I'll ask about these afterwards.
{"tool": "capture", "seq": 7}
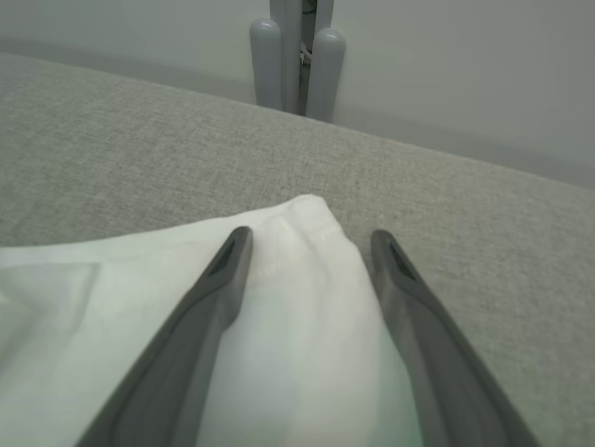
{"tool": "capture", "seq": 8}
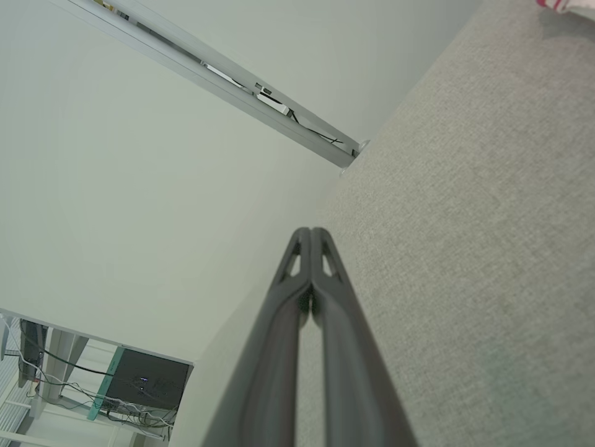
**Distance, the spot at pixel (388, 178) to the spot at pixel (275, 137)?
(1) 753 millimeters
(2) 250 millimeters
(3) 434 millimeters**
3

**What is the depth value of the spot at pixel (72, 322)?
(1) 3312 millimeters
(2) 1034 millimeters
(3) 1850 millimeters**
2

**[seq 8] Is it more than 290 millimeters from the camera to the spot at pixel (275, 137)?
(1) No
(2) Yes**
2

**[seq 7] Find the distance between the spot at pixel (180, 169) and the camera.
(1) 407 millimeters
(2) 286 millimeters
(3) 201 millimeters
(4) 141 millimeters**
4

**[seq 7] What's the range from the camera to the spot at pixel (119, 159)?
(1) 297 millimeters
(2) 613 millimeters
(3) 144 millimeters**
3

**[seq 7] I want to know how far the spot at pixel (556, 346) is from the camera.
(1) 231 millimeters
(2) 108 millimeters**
2

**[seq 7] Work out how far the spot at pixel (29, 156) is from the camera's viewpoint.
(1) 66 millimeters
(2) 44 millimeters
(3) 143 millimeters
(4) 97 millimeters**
3

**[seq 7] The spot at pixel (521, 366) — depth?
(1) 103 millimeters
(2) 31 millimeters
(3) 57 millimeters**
1

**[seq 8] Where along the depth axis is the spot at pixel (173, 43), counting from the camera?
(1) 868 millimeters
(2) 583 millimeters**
2

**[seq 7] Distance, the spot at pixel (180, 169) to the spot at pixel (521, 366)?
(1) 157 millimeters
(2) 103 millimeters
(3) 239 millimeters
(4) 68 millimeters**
1

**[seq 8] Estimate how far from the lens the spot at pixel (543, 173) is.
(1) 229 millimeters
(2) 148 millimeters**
2

